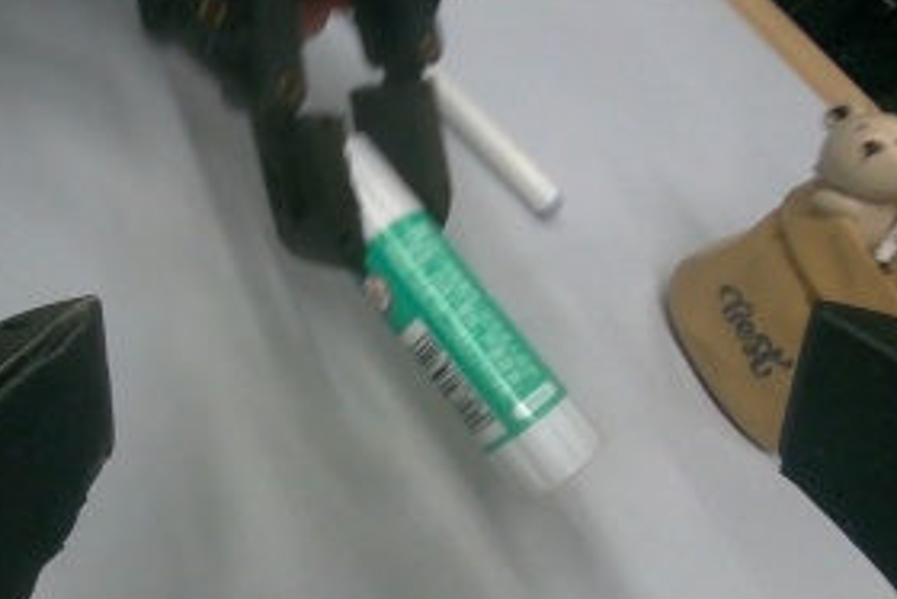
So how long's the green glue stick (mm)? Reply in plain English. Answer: My estimate is 76 mm.
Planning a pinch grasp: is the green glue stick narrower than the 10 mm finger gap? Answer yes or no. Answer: no
